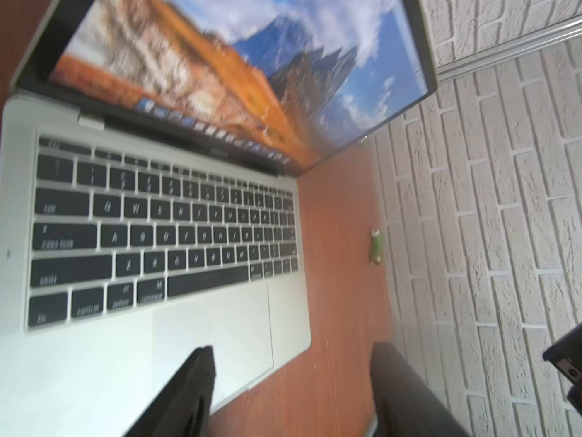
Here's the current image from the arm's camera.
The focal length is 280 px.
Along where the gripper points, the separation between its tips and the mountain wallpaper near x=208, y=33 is 4.8in.
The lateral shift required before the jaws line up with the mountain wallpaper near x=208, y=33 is 2.0in to the left.
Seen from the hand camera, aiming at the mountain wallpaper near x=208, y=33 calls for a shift up.
